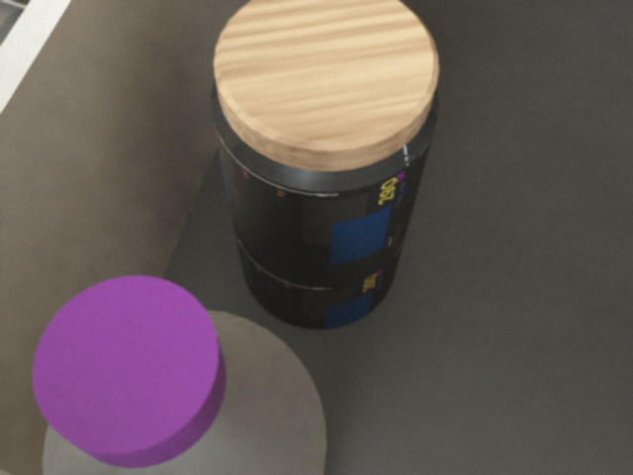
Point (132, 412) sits 108 mm from the camera.
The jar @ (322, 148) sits 204 mm from the camera.
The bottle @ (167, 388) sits 110 mm from the camera.
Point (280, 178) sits 219 mm from the camera.
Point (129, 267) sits 299 mm from the camera.
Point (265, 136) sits 206 mm from the camera.
